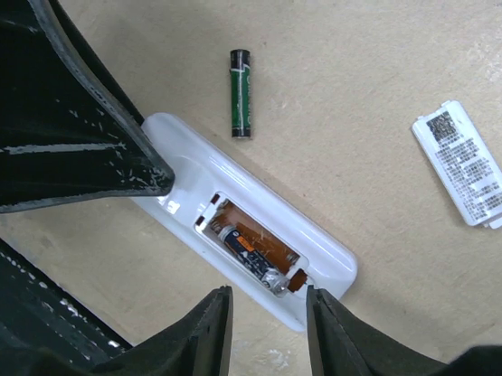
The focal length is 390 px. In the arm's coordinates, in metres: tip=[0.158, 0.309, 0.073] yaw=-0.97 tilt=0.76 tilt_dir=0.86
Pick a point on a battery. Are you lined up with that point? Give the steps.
Battery: pixel (240, 54)
Going straight down, the gripper lands at: (290, 270)
Error right in the image ≈ -0.027 m
Error up in the image ≈ 0.104 m
Image right, in the arm's axes = (cos(yaw), sin(yaw)) = (cos(-0.97), sin(-0.97)) = (0.565, -0.825)
Image up, in the arm's axes = (-sin(yaw), cos(yaw)) = (0.825, 0.565)
Move = error right × image right + error up × image up = -0.027 × (0.565, -0.825) + 0.104 × (0.825, 0.565) = (0.071, 0.081) m
New position = tip + move = (0.158, 0.309) + (0.071, 0.081) = (0.229, 0.390) m
Length of the move = √(0.071² + 0.081²) = 0.108 m
Lined up (within 0.02 m)? 0.108 ≥ 0.02, so no
